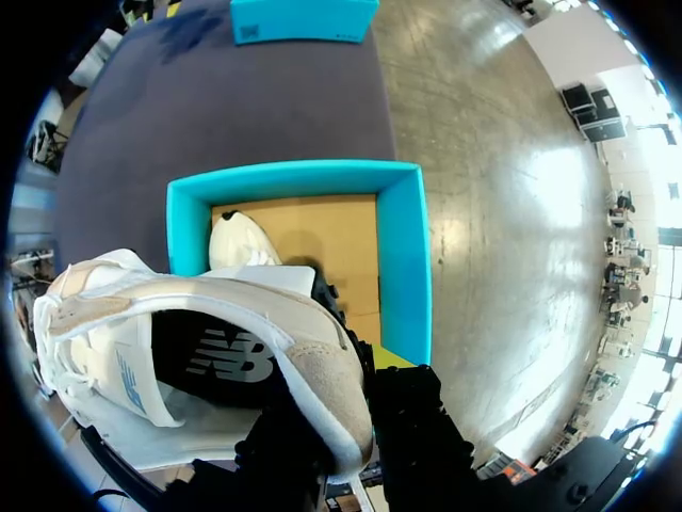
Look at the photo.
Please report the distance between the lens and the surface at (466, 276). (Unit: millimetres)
Roughly 1435 mm.
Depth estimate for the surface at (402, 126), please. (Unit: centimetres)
The depth is 120.6 cm.
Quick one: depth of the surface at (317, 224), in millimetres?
I'd estimate 355 mm.
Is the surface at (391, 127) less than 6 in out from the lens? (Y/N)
N.
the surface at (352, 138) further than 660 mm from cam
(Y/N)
N.
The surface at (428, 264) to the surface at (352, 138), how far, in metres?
I get 0.269 m.
